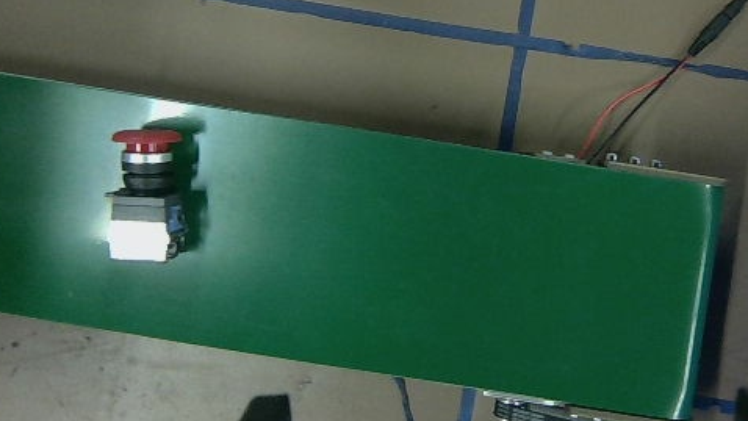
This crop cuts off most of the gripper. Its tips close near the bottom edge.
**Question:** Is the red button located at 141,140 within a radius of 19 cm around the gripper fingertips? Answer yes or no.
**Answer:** no

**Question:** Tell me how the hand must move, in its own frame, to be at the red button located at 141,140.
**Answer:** 20.1 cm to the left, then 3.1 cm up, then 28.1 cm forward

